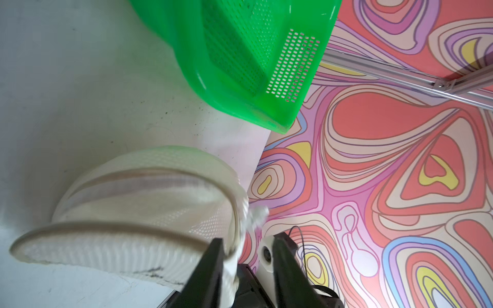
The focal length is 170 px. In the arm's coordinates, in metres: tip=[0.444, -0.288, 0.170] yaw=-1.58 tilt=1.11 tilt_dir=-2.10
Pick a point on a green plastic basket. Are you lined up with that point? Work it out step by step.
Green plastic basket: pixel (249, 47)
Going straight down, the gripper lands at: (88, 141)
Error right in the image ≈ 0.251 m
Error up in the image ≈ -0.027 m, ignoring height (the point only appears above the landing spot because of the viewpoint)
Image right, in the arm's axes = (cos(yaw), sin(yaw)) = (cos(-1.58), sin(-1.58)) = (-0.009, -1.000)
Image up, in the arm's axes = (-sin(yaw), cos(yaw)) = (1.000, -0.009)
Move = error right × image right + error up × image up = 0.251 × (-0.009, -1.000) + (-0.027) × (1.000, -0.009) = (-0.029, -0.251) m
New position = tip + move = (0.444, -0.288) + (-0.029, -0.251) = (0.415, -0.539) m
Distance to move = √((-0.029)² + (-0.251)²) = 0.253 m
Lined up (within 0.02 m)? 0.253 ≥ 0.02, so no
